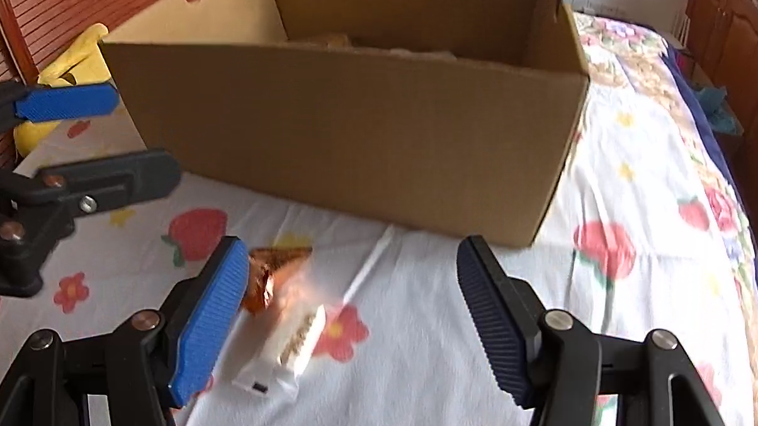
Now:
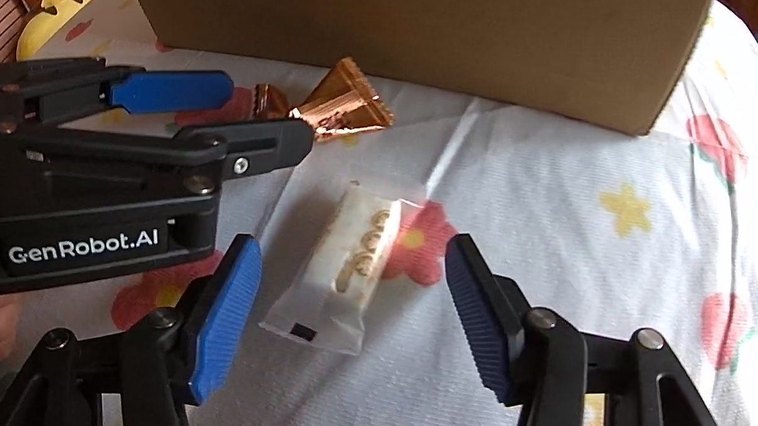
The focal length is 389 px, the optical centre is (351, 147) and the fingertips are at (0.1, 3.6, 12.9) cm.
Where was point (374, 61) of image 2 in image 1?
[318, 192]
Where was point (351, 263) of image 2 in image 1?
[290, 346]
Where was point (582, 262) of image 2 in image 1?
[457, 348]
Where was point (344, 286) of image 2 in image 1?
[285, 360]
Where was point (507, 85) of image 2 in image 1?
[417, 213]
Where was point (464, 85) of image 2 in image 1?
[385, 213]
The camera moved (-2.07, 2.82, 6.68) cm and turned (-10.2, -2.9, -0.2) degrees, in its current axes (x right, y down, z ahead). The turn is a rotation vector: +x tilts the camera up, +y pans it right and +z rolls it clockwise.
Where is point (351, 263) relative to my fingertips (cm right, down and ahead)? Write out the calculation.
Match in image 1: (290, 346)
Lens distortion: too large to triangulate
Depth by eye ≈ 11.8 cm
Right of the camera = (x - centre x) × depth / focal length = (351 - 351) × 11.8 / 389 = 0.0 cm
Down from the camera = (y - centre y) × depth / focal length = (263 - 147) × 11.8 / 389 = 3.5 cm
From the fingertips = (right, down, depth) - fingertips = (0.0, 3.5, 11.8) - (0.1, 3.6, 12.9) = (-0.1, -0.1, -1.1) cm
Is that point where the fingertips would close? yes
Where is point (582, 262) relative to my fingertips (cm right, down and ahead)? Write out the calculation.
Match in image 1: (457, 348)
Lens distortion: too large to triangulate
Depth by eye ≈ 11.7 cm
Right of the camera ≈ 8.3 cm
Down from the camera ≈ 4.1 cm
From the fingertips = (right, down, depth) - fingertips = (8.3, 4.1, 11.7) - (0.1, 3.6, 12.9) = (8.2, 0.5, -1.2) cm
Is that point where the fingertips would close? no
